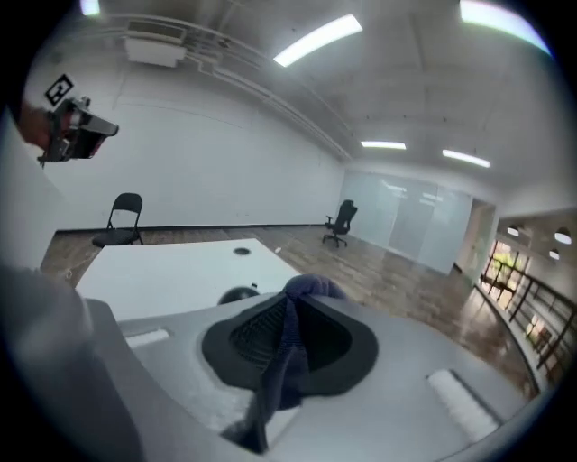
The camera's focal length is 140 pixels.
the spot at pixel (241, 180) observed depth: 2.54 metres
which nearer the spot at pixel (280, 125) vs the spot at pixel (315, 146): the spot at pixel (280, 125)
the spot at pixel (335, 164) distance from lens: 4.21 metres
the spot at pixel (193, 191) camera distance: 2.05 metres
estimated depth of the spot at pixel (282, 177): 3.14 metres
estimated depth of the spot at pixel (383, 284): 1.71 metres
